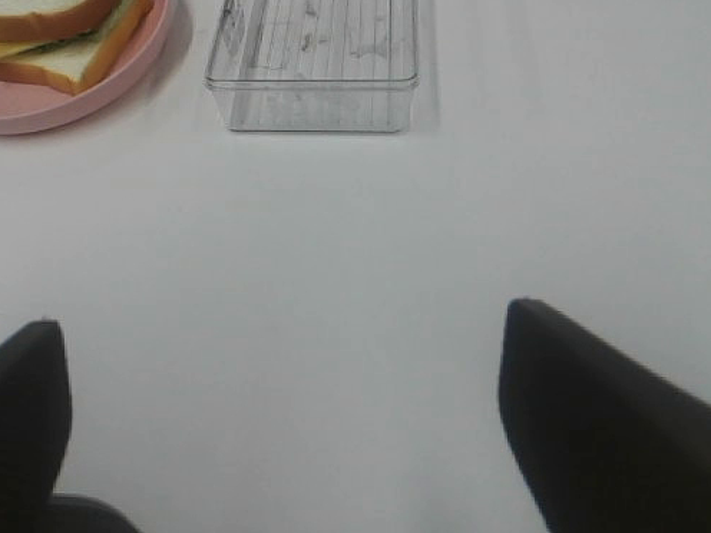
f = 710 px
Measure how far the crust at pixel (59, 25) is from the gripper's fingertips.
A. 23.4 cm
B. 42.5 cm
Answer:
B
